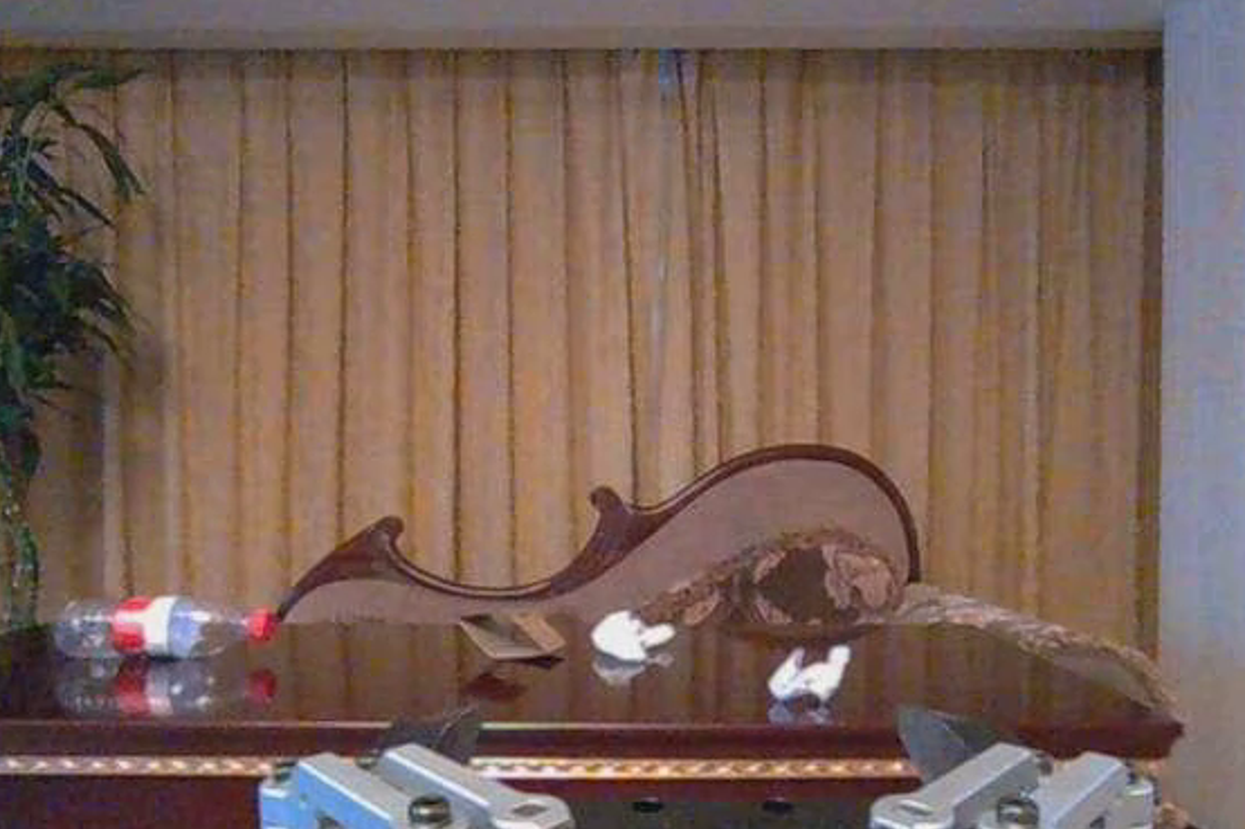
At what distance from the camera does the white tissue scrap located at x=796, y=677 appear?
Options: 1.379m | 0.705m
0.705m
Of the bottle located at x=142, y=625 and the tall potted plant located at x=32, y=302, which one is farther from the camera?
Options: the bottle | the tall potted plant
the tall potted plant
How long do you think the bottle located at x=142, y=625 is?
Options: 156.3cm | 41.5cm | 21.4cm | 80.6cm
21.4cm
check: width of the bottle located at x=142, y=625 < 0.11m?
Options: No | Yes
Yes
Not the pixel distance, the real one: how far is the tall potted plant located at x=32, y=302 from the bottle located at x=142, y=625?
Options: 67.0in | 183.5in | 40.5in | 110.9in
67.0in
